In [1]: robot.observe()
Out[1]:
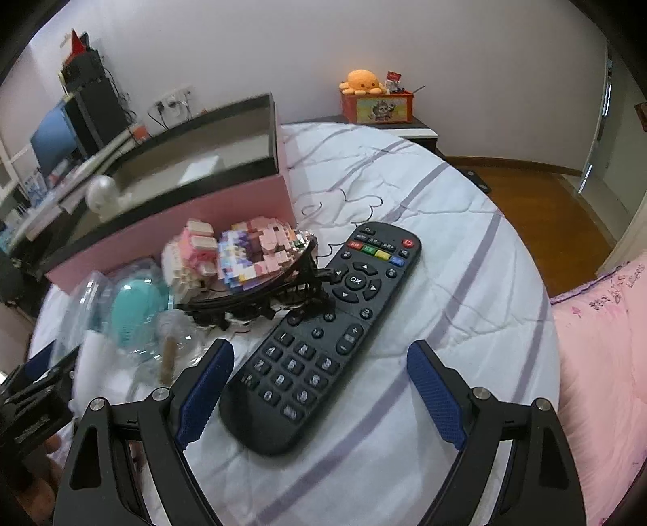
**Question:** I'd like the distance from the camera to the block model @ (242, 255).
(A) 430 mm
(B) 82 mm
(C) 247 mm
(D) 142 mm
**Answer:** D

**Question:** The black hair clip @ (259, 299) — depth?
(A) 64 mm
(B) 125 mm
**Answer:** B

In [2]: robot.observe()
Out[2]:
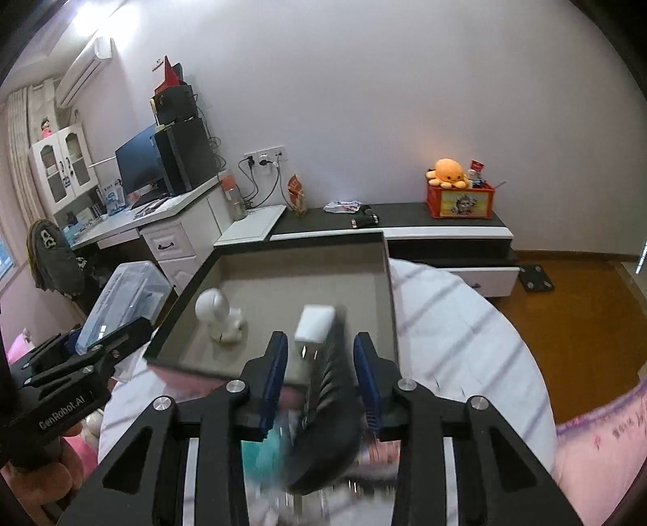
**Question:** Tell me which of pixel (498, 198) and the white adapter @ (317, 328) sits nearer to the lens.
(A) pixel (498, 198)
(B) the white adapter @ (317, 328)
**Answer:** B

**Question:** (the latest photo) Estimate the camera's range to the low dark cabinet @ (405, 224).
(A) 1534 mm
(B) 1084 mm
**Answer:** B

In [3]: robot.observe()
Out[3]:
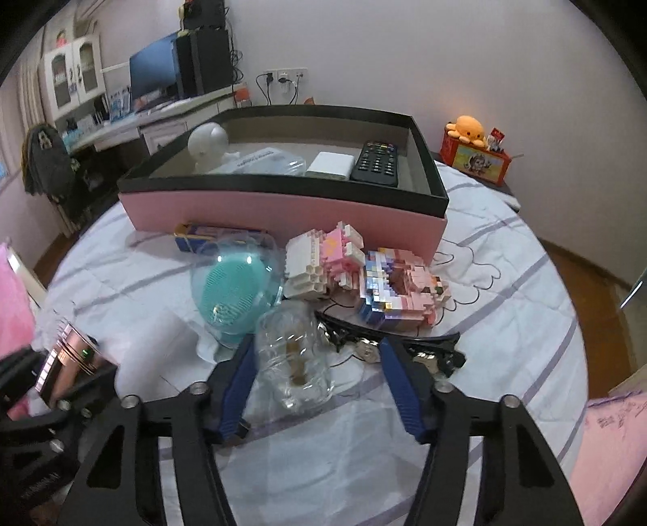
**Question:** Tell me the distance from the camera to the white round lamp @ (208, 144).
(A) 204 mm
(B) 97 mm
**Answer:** A

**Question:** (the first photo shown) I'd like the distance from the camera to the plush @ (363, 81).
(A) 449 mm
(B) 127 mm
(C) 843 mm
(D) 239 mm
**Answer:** C

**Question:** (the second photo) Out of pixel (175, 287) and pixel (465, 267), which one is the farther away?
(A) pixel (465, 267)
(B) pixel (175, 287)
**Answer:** B

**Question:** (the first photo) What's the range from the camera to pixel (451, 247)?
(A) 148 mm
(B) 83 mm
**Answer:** A

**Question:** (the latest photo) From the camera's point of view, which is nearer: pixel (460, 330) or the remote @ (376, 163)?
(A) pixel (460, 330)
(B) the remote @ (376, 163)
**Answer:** A

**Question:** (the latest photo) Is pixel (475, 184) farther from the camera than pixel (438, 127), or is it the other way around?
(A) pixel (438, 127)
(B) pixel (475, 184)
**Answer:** A

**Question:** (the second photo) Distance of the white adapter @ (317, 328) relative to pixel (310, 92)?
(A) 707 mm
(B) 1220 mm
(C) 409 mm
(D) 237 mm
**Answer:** B

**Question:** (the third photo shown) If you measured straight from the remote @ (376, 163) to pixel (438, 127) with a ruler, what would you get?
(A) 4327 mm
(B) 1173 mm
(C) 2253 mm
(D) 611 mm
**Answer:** B

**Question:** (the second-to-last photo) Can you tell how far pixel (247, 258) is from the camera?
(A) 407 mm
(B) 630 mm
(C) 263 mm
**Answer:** A

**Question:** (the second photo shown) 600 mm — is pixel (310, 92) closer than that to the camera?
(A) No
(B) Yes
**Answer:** A

